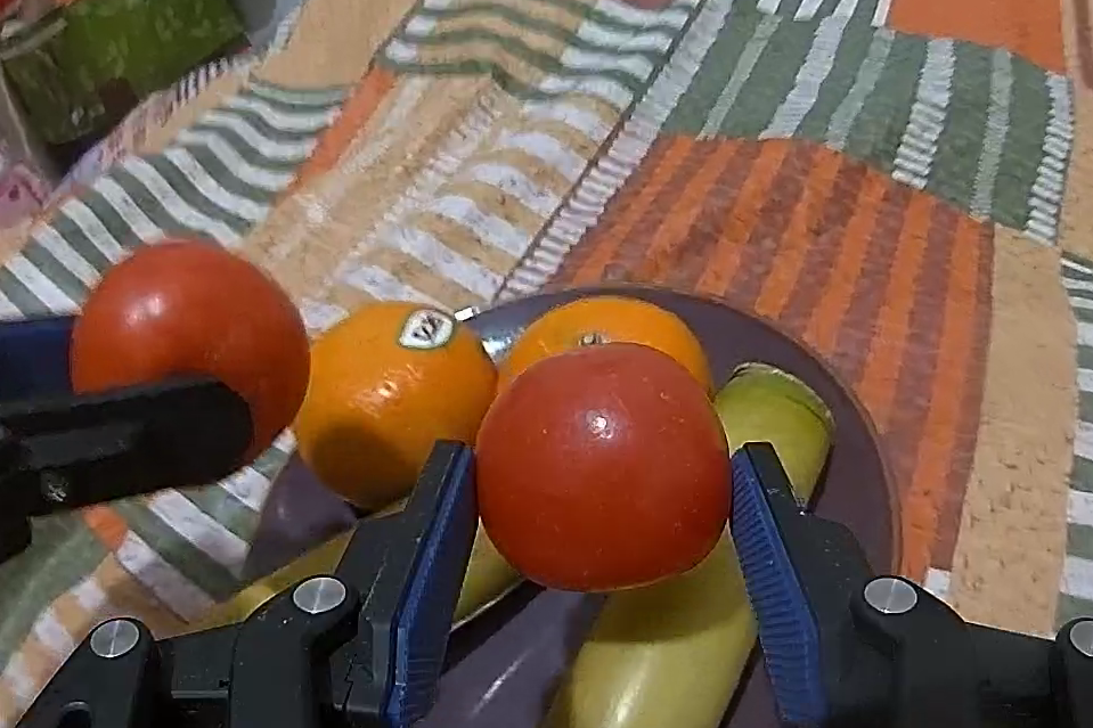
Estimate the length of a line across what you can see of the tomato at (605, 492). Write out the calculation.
Actual size ~ 4.0 cm
Edge pixels: (581, 348), (621, 588)
Size in pixels = sqrt((621 - 581)**2 + (588 - 348)**2) = 243 px
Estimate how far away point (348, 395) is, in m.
0.19
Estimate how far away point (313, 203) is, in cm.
33.2
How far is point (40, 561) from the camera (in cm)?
20.1
